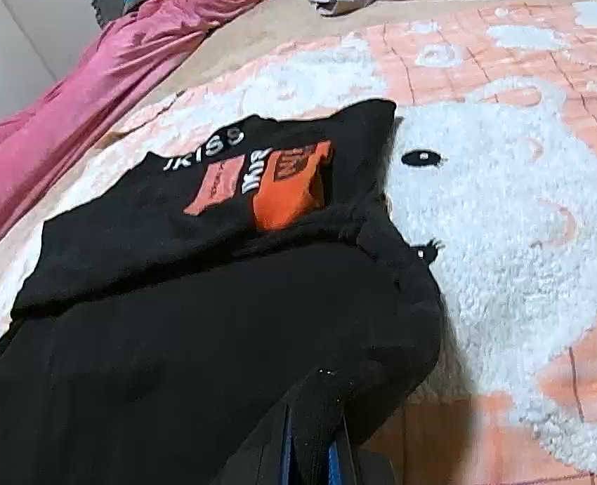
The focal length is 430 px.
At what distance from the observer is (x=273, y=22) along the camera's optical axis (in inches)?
41.62

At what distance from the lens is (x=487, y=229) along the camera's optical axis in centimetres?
23.1

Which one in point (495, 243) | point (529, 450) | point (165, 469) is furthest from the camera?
point (495, 243)

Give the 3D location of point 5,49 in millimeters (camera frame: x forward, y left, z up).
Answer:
(2195, 1914, 1383)

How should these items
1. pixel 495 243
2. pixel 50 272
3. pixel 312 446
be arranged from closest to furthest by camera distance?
pixel 312 446 → pixel 495 243 → pixel 50 272

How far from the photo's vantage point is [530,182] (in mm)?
249

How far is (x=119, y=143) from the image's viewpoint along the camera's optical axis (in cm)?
70.5

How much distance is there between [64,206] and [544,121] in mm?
618

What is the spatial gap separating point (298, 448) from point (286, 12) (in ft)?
4.121

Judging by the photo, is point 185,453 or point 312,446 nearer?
point 312,446

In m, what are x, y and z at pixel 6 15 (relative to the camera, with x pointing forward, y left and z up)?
(2.177, 1.963, 1.672)

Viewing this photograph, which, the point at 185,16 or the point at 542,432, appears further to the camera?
the point at 185,16

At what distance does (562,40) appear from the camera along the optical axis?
41.8cm

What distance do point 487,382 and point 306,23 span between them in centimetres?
91.1

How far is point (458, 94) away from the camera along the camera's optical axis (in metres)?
0.380

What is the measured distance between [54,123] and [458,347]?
92.0cm

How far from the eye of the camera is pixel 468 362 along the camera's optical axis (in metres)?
0.179

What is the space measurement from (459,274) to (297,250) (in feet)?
0.351

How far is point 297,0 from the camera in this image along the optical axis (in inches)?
49.12

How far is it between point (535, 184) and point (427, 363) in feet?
0.516

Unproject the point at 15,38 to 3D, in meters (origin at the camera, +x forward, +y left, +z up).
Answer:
(2.274, 1.902, 1.500)

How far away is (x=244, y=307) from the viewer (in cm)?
25.4

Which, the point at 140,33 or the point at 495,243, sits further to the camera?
the point at 140,33
